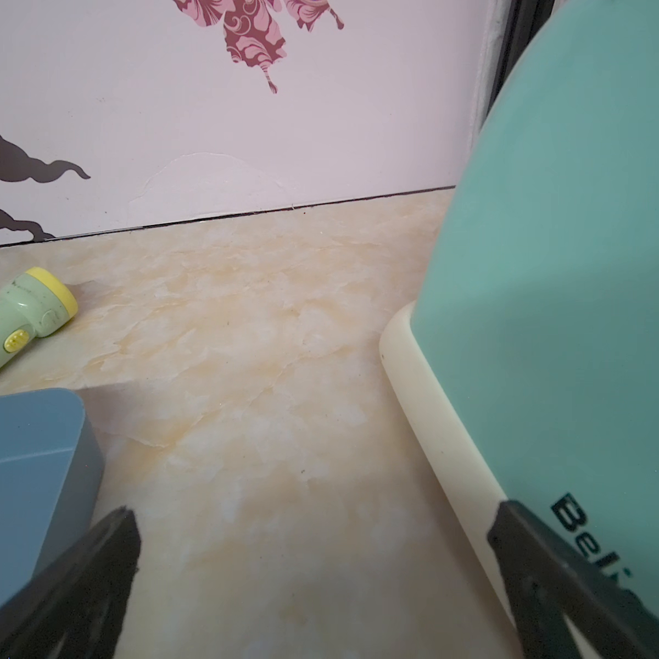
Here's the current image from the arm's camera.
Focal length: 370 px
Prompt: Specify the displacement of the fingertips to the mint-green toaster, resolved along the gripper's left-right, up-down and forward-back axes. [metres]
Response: right 0.079 m, up 0.038 m and forward 0.021 m

